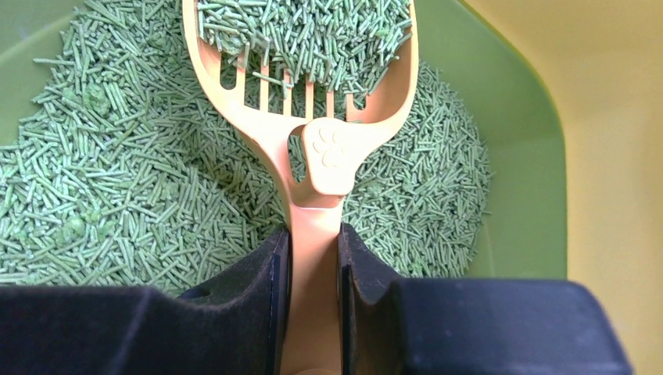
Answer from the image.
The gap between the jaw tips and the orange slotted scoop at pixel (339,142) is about 4.8 cm.
